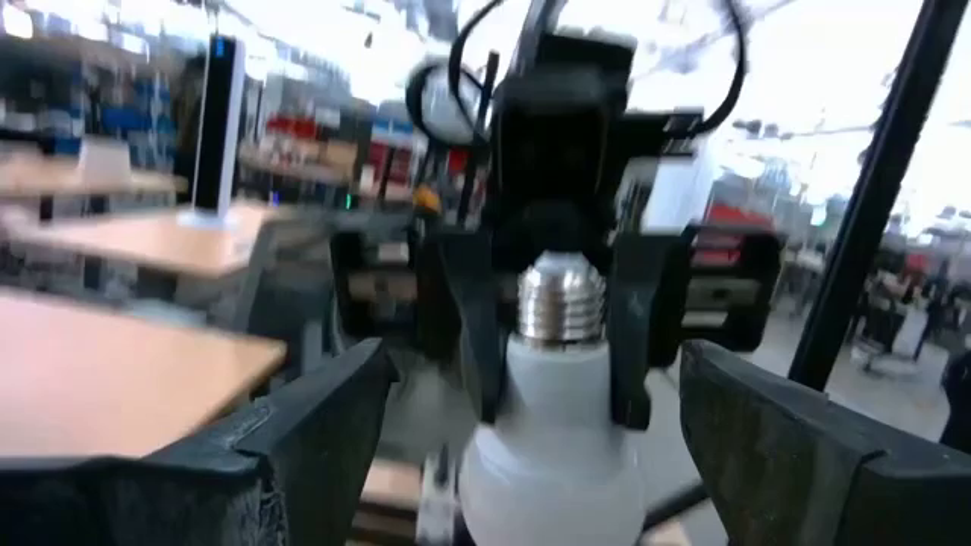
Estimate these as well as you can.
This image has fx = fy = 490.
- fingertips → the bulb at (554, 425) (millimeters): 33
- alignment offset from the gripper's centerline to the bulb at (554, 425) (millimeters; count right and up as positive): 8, -28
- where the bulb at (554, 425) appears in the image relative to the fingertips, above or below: below
